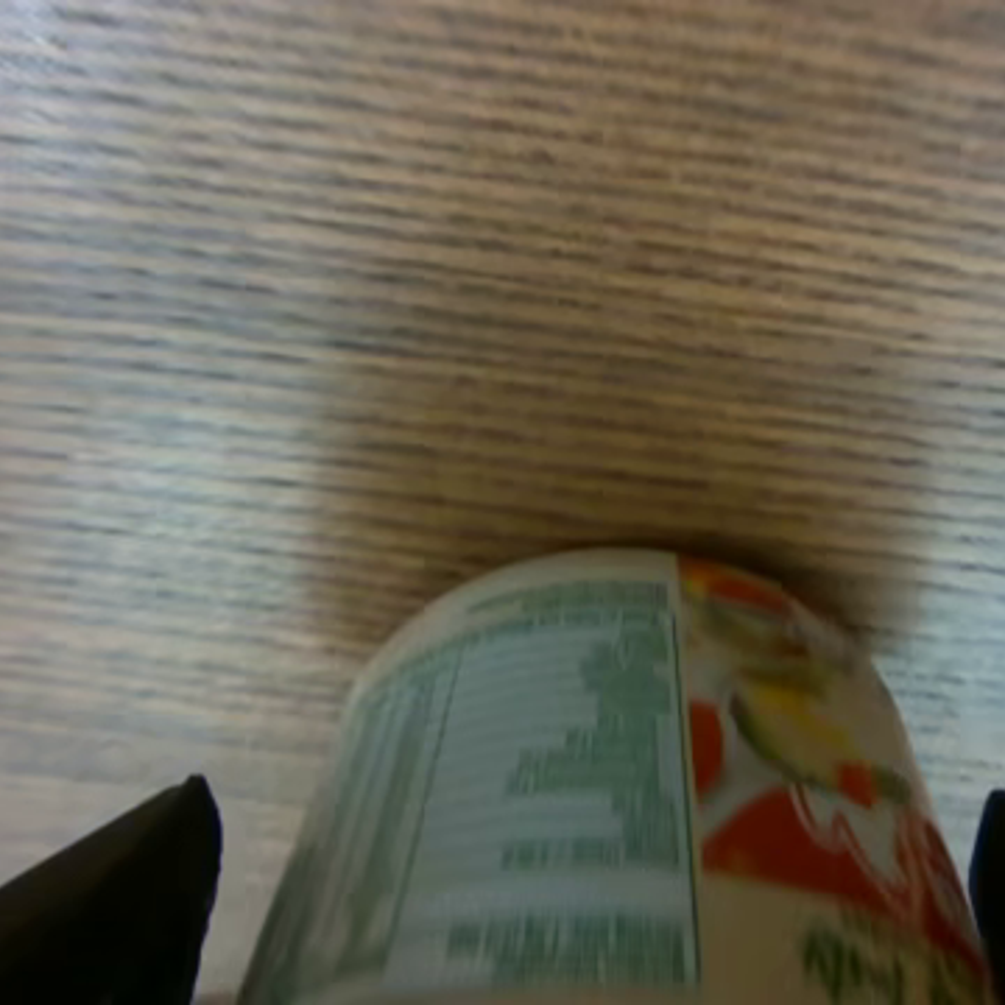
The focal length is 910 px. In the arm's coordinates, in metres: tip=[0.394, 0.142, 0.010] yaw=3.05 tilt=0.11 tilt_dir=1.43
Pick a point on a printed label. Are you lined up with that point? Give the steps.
Printed label: at (576, 730)
Spot straight below the gripper: (594, 698)
Offset right in the image ≈ -0.001 m
Offset up in the image ≈ 0.025 m (as if seen from straight overhead; perspective puts the point's pixel below the landing spot)
Image right, in the arm's axes = (cos(yaw), sin(yaw)) = (cos(3.05), sin(3.05)) = (-0.996, 0.091)
Image up, in the arm's axes = (-sin(yaw), cos(yaw)) = (-0.091, -0.996)
Move = offset right * image right + offset up * image up = -0.001 * (-0.996, 0.091) + 0.025 * (-0.091, -0.996) = (-0.001, -0.025) m
New position = tip + move = (0.394, 0.142) + (-0.001, -0.025) = (0.393, 0.117) m
Distance to move = sqrt((-0.001)^2 + (-0.025)^2) = 0.025 m
Lined up (within 0.02 m)? 0.025 >= 0.02, so no
